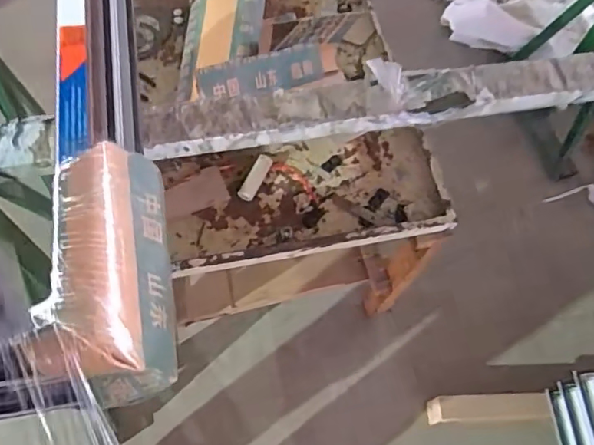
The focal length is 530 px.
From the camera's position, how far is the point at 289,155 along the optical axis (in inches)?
35.25

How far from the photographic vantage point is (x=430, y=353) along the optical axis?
133.6 cm

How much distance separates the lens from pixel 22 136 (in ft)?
2.008

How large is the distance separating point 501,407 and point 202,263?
86.9 centimetres

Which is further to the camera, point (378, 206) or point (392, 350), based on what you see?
point (392, 350)

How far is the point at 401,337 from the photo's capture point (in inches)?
52.65

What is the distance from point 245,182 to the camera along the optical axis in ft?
2.802

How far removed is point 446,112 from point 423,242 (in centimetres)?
25.1

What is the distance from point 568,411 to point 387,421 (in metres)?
0.408

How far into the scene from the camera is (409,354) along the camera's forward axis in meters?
1.315

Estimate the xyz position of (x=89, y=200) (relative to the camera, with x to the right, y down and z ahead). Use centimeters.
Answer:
(-16.9, -1.8, 42.7)

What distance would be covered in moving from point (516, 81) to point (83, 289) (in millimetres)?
606

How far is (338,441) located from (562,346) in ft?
2.205

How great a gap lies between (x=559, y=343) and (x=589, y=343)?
82 millimetres

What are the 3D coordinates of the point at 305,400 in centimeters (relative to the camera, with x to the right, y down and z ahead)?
(2.0, 43.7, 128.8)

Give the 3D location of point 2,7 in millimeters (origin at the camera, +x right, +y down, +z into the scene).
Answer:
(-964, -705, 1722)

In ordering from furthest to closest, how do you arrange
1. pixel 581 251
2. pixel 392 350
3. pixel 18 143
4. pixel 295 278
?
pixel 581 251 > pixel 392 350 > pixel 295 278 > pixel 18 143

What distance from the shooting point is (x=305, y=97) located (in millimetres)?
671

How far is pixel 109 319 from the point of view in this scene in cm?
39.5

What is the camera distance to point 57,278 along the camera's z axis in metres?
0.398

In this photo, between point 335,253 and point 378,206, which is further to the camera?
point 335,253

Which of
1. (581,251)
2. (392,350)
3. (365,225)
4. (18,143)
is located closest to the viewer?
(18,143)
